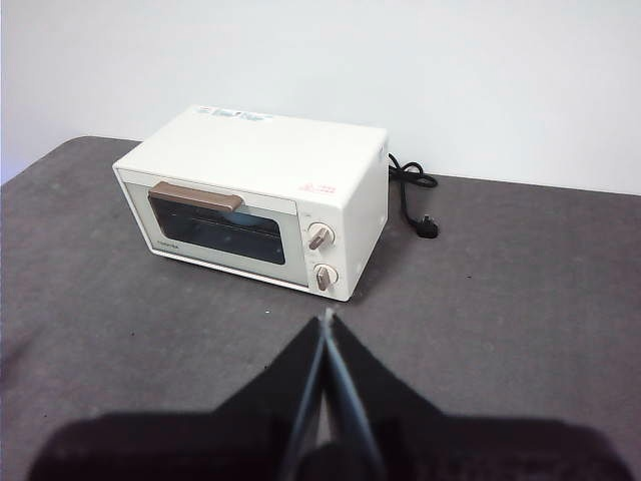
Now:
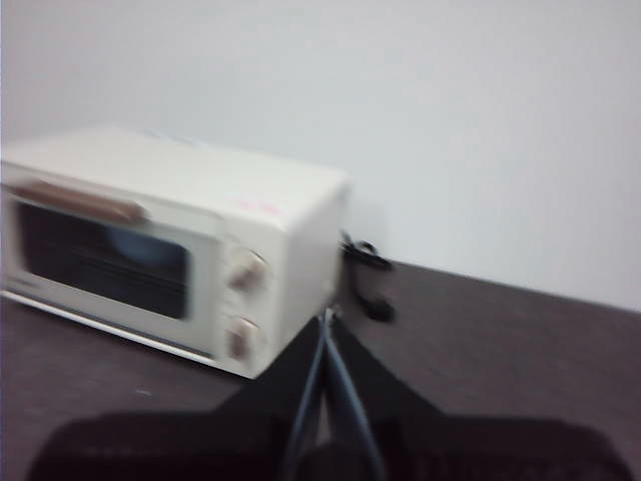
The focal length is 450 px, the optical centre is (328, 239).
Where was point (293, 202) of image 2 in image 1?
[346, 179]
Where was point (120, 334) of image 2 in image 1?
[241, 274]
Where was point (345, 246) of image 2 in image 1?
[394, 169]
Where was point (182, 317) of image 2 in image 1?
[283, 263]
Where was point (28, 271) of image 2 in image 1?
[168, 237]
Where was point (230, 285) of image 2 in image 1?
[311, 246]
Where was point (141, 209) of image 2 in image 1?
[239, 199]
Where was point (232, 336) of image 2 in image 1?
[317, 276]
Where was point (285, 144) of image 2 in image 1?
[333, 88]
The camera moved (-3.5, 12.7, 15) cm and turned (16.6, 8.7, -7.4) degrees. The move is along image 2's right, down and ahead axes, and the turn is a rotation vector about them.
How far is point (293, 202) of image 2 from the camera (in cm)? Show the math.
Same point in image 1: (346, 179)
Lens distortion: small
Corrected for the turn = (346, 179) rotated by (-16.6, -8.7, 7.4) degrees = (276, 309)
Shift in y = 309 - 202 = 107 px
Pixels from centre = 309 - 239 = 70 px
Depth = (focal length * move down - pixels from centre * move ahead) / shift = (450 * 12.7 - 70 * 15) / 107 = (5715 - 1050) / 107 = 4665 / 107 = 43.6 cm
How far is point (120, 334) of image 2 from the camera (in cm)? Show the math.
Same point in image 1: (241, 274)
Lens distortion: small
Corrected for the turn = (241, 274) rotated by (-16.6, -8.7, 7.4) degrees = (145, 399)
Shift in y = 399 - 334 = 65 px
Pixels from centre = 399 - 239 = 160 px
Depth = (focal length * move down - pixels from centre * move ahead) / shift = (450 * 12.7 - 160 * 15) / 65 = (5715 - 2400) / 65 = 3315 / 65 = 51.0 cm
